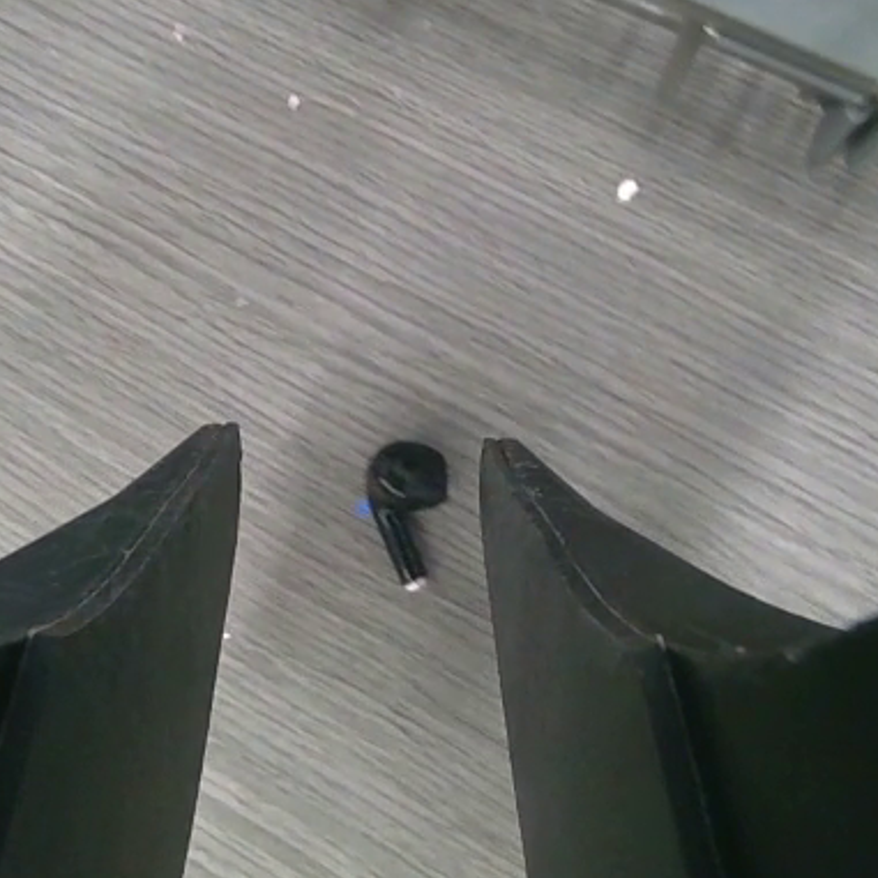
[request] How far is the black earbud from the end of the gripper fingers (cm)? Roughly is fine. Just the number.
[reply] 4
